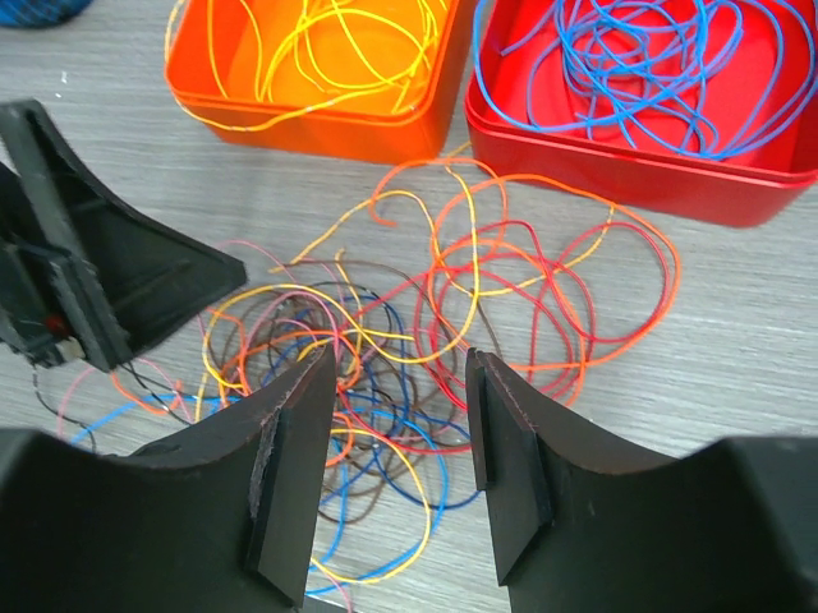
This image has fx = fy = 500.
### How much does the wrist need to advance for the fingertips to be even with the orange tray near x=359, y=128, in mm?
Approx. 191 mm

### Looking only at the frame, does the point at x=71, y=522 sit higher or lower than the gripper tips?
Lower

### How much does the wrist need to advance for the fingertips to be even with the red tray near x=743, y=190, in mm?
Approx. 121 mm

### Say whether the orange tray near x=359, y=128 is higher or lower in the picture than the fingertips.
Higher

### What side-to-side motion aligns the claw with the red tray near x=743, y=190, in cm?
Right: 16.8 cm

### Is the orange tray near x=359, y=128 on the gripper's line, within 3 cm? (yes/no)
No

